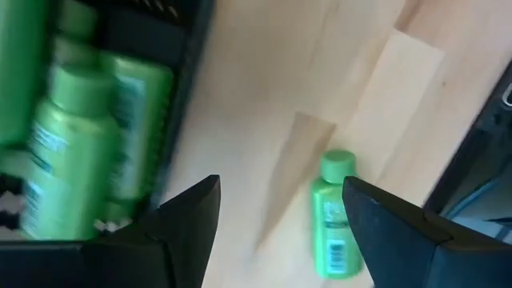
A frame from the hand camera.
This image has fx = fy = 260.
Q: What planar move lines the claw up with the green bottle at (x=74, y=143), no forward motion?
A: Left 9.8 cm, up 1.5 cm
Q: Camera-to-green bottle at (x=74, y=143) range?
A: 12.2 cm
